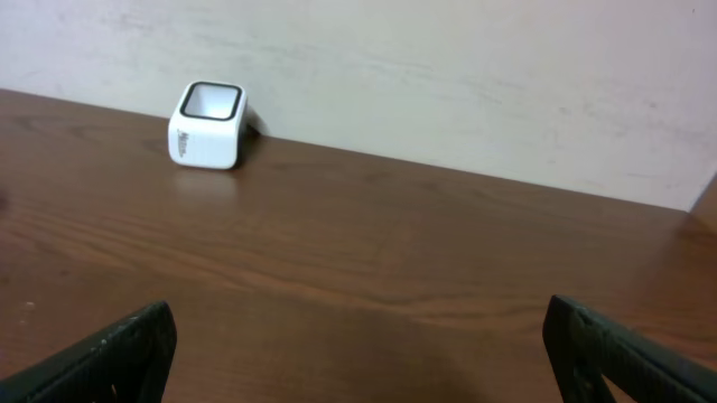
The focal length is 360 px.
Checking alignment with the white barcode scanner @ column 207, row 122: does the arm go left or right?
Left.
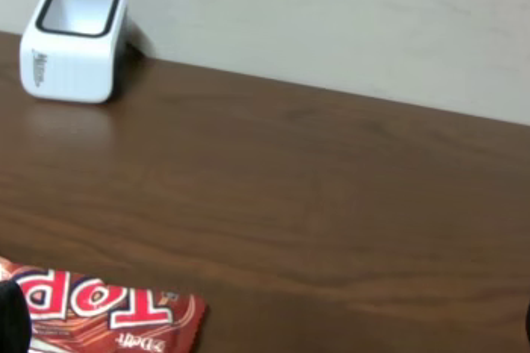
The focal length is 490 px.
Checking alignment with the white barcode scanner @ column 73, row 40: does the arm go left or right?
Left.
